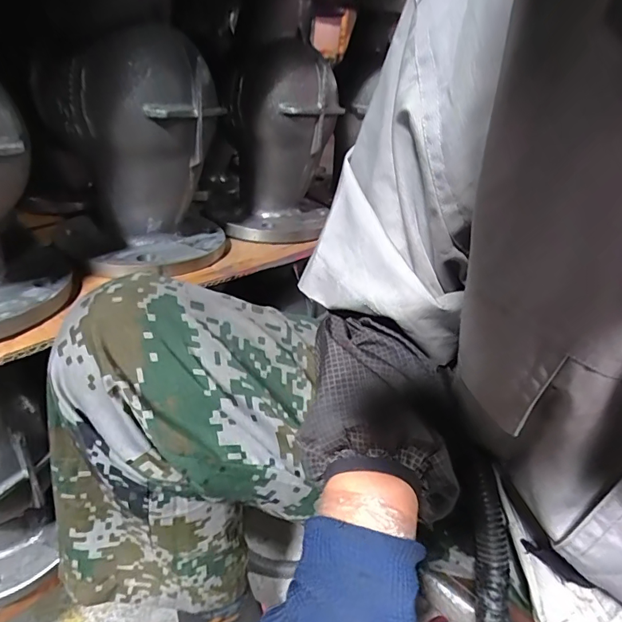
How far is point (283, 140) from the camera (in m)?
0.472
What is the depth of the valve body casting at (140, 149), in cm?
41.8
